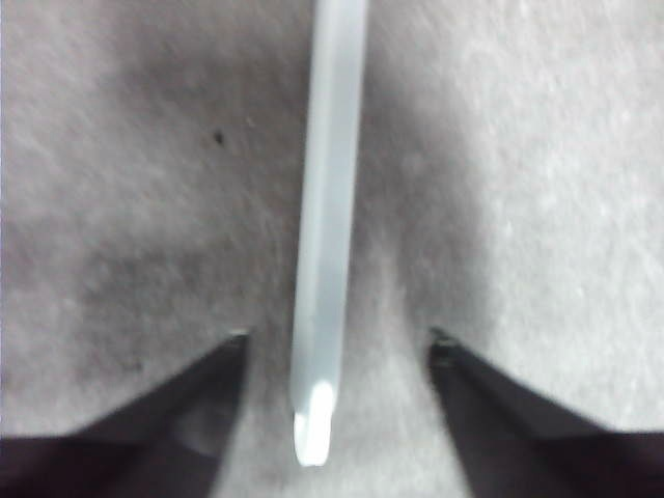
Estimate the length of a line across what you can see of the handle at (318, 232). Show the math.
True span ≈ 1.6 cm
Endpoints: (300, 231), (350, 234)
Span in pixels = √((350 − 300)² + (234 − 231)²) = 50 px
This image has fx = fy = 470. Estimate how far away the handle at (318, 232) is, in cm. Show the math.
Distance from the camera = focal length × true span ÷ span in pixels = 470 × 1.6 ÷ 50 = 15.0 cm
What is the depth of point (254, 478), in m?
0.142
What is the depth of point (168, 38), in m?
0.150
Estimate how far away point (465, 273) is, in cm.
16.2
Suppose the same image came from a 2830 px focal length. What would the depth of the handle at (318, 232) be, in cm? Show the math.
Distance from the camera = focal length × true span ÷ span in pixels = 2830 × 1.6 ÷ 50 = 90.6 cm
